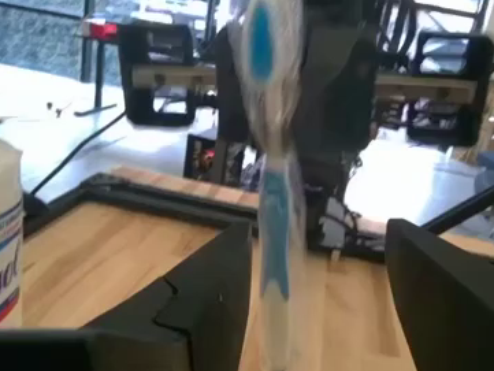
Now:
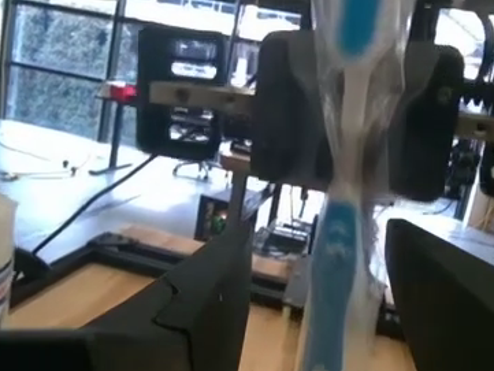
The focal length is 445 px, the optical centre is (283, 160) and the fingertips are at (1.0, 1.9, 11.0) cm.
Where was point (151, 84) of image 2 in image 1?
[132, 69]
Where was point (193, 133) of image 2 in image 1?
[173, 101]
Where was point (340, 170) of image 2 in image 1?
[267, 150]
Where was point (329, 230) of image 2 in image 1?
[267, 187]
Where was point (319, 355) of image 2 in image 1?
[271, 271]
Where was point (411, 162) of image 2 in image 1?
[333, 128]
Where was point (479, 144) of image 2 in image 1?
[402, 99]
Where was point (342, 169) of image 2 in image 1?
[269, 149]
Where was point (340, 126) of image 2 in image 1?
[263, 122]
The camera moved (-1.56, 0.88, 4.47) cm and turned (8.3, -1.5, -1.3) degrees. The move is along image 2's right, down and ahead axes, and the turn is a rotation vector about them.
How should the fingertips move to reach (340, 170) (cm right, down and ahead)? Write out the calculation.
Same point in image 1: (267, 150)
Lens distortion: small
Corrected for the turn = (267, 150) rotated by (-8.3, 1.5, 1.3) degrees = (278, 214)
Disparity in x = 278 - 340 = -62 px
Pixels from centre = 278 - 283 = -5 px
Depth = (focal length × move right - pixels from centre × move ahead) / disparity = (445 × (-1.56) - (-5) × 4.47) / (-62) = (-694.2 - (-22.35)) / (-62) = -671.85 / (-62) = 10.8 cm
Right of the camera = (x - centre x) × depth / focal length = (340 - 283) × 10.8 / 445 = 1.4 cm
Down from the camera = (y - centre y) × depth / focal length = (170 - 160) × 10.8 / 445 = 0.2 cm
From the fingertips = (right, down, depth) - fingertips = (1.4, 0.2, 10.8) - (1.0, 1.9, 11.0) = (0.4, -1.7, -0.2) cm
Between the fingers? maybe
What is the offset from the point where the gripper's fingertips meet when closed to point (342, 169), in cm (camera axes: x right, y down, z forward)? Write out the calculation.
Same point in image 1: (269, 149)
Lens distortion: small
Corrected for the turn = (269, 149) rotated by (-8.3, 1.5, 1.3) degrees = (280, 214)
Disparity in x = 280 - 342 = -62 px
Pixels from centre = 280 - 283 = -3 px
Depth = (focal length × move right - pixels from centre × move ahead) / disparity = (445 × (-1.56) - (-3) × 4.47) / (-62) = (-694.2 - (-13.41)) / (-62) = -680.79 / (-62) = 11.0 cm
Right of the camera = (x - centre x) × depth / focal length = (342 - 283) × 11.0 / 445 = 1.5 cm
Down from the camera = (y - centre y) × depth / focal length = (169 - 160) × 11.0 / 445 = 0.2 cm
From the fingertips = (right, down, depth) - fingertips = (1.5, 0.2, 11.0) - (1.0, 1.9, 11.0) = (0.5, -1.7, 0.0) cm
Between the fingers? maybe
